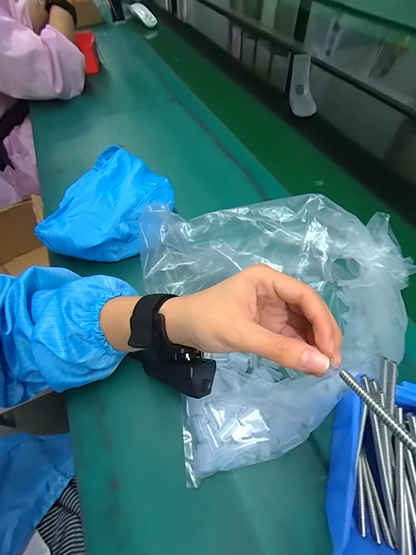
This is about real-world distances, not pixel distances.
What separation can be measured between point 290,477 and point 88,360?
0.210 m

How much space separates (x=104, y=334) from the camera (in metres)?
0.244

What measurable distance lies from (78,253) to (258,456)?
316mm

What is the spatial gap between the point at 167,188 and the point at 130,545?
38.8 centimetres

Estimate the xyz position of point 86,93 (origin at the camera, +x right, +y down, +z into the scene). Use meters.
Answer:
(-0.345, -0.520, 0.771)

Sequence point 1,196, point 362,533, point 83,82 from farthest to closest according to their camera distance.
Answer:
point 1,196
point 83,82
point 362,533

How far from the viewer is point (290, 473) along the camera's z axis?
9.70 inches

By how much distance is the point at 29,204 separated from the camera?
25.64 inches

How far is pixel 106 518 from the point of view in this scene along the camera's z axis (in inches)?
9.11

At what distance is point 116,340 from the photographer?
0.250 meters

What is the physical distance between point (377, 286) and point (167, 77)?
64.4cm

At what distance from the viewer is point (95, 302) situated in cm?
25.0

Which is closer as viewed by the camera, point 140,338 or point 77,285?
point 140,338

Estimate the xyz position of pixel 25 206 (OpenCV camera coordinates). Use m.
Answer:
(-0.440, -0.172, 0.655)

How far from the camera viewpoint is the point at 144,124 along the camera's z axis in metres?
0.715

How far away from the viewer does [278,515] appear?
22.8cm

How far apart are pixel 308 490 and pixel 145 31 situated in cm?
138.6

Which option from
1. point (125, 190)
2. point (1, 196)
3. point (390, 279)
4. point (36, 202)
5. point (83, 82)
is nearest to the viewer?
point (390, 279)

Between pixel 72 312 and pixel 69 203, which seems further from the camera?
pixel 69 203

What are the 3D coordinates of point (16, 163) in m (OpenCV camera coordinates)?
(-0.558, -0.333, 0.794)

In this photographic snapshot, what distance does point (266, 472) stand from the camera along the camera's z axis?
0.246 m

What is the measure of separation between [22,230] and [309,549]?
786mm

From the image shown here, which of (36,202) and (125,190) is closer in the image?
(125,190)
